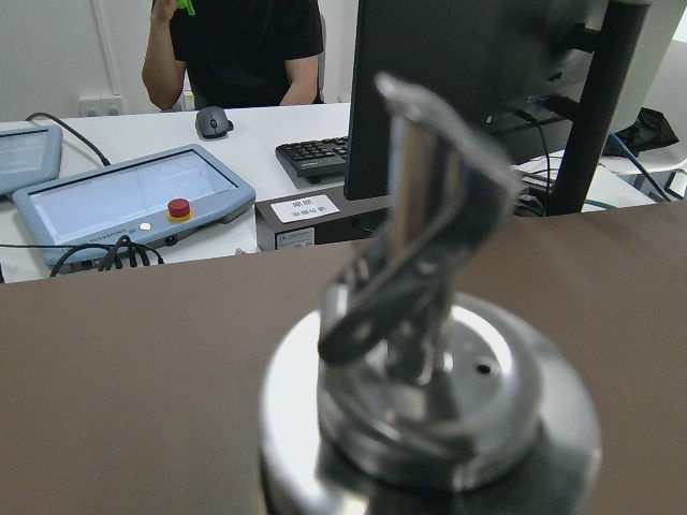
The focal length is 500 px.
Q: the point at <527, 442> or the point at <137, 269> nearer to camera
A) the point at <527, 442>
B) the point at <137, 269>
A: A
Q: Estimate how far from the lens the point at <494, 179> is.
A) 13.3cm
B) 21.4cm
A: A
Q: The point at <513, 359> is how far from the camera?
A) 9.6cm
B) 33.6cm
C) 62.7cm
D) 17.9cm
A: D
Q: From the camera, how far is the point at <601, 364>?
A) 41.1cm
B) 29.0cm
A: A
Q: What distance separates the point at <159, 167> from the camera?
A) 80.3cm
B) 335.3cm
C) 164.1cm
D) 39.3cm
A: A
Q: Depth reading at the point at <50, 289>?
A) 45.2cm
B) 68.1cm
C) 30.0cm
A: A
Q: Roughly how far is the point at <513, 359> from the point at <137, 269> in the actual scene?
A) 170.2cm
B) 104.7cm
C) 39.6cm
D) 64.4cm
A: C
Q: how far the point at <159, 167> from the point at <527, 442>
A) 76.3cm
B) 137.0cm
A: A
